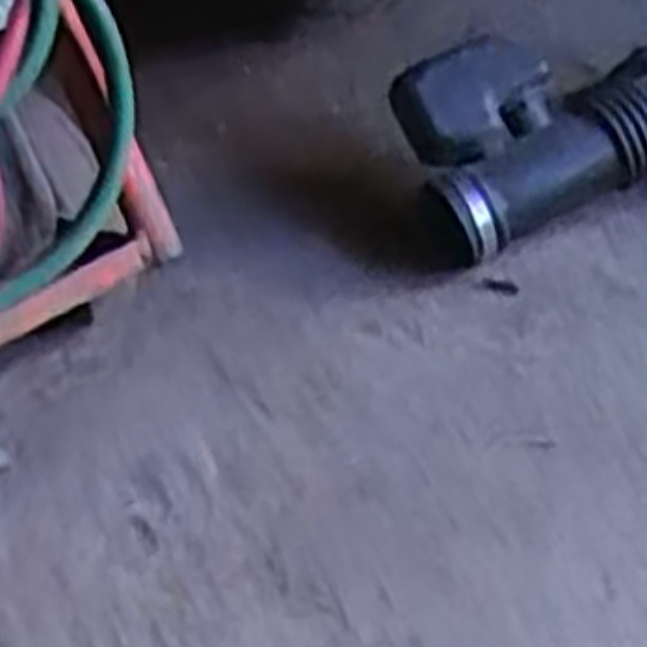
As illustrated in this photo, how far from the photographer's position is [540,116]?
1.130 m

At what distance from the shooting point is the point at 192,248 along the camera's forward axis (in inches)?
45.79

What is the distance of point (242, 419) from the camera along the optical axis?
3.359 ft

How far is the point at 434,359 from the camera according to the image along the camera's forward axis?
1057 millimetres

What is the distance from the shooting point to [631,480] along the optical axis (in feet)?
3.095

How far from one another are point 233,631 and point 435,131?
43.6cm

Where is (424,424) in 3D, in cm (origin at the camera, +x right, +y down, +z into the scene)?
(7.5, 7.4, 101.0)

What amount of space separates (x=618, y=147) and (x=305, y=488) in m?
0.387

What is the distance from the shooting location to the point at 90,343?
1116 mm

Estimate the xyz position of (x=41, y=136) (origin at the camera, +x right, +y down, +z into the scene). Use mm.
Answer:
(-202, -135, 1008)

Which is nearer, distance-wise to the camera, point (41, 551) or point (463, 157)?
point (41, 551)

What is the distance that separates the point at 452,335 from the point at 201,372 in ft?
0.646

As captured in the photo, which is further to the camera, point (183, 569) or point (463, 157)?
point (463, 157)

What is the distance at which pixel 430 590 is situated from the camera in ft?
2.959

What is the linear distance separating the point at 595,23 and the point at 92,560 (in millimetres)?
791

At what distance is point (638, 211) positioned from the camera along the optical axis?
1.133 metres

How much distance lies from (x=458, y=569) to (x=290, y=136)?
0.651 metres

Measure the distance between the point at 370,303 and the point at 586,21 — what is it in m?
0.482

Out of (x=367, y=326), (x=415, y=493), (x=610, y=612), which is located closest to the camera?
(x=610, y=612)

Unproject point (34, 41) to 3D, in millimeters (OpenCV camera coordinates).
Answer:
(-157, -154, 761)

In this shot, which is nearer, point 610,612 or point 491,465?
point 610,612

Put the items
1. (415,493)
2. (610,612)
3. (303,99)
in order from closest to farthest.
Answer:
(610,612) → (415,493) → (303,99)

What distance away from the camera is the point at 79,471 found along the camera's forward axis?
3.382 ft
